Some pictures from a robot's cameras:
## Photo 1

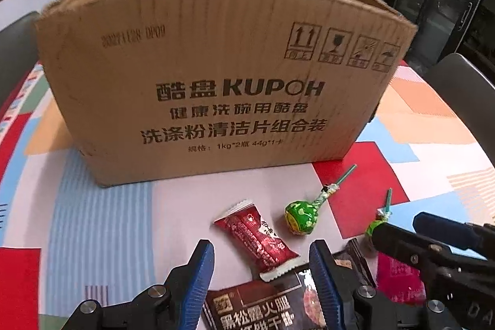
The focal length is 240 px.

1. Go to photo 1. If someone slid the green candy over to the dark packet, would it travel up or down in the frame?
down
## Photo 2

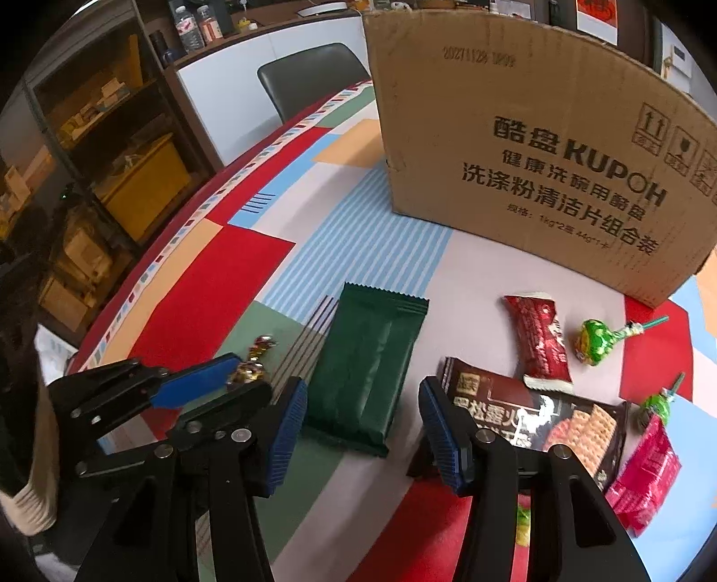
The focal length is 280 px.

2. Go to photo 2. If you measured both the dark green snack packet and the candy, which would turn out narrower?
candy
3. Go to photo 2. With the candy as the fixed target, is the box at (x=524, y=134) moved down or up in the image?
down
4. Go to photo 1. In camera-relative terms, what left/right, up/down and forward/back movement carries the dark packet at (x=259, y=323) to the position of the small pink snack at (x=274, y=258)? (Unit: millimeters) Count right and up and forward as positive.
[10, 34, 25]
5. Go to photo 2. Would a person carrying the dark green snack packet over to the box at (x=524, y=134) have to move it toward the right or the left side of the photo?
right
